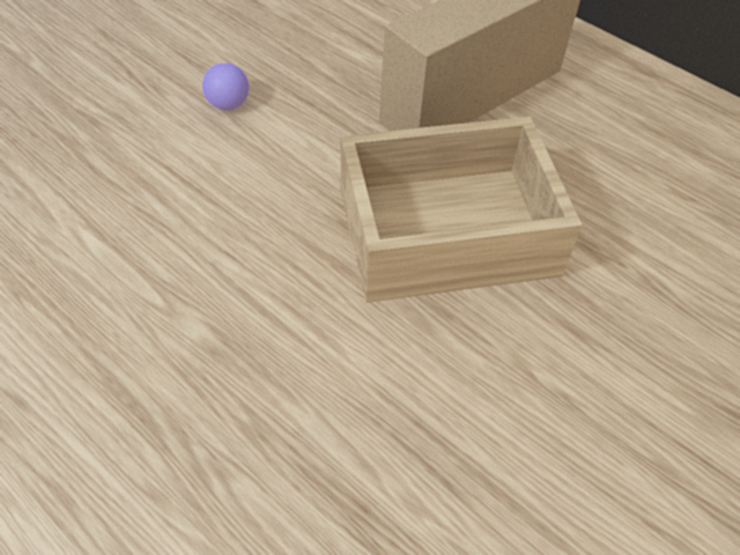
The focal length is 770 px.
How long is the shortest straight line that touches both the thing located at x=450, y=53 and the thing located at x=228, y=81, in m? 0.114 m
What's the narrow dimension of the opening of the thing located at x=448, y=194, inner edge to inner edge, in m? 0.095 m
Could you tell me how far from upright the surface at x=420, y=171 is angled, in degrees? 0°
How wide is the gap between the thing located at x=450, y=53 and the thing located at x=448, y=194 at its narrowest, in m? 0.033 m
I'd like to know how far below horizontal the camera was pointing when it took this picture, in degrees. 52°
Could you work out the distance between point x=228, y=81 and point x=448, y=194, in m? 0.208 m
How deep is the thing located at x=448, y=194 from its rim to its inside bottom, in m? 0.048 m
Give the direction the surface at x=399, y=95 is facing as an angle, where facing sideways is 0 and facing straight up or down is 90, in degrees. 0°
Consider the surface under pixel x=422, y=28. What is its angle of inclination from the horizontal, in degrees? 0°
